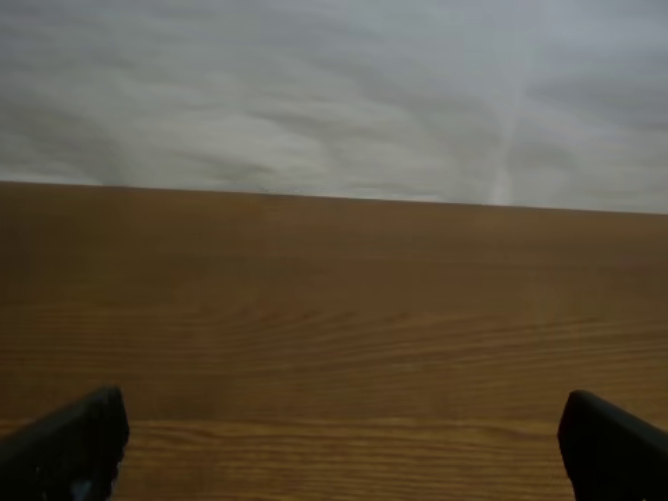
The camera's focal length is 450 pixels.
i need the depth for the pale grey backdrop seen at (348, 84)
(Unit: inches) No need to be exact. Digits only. 23
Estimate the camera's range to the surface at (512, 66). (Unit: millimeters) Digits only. 569
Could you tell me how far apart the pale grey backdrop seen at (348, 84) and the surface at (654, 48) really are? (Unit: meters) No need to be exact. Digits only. 0.39
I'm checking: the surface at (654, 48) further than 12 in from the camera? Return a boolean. True
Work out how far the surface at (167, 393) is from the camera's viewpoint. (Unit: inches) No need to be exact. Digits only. 13
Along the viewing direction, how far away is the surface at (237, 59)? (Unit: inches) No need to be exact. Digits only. 22
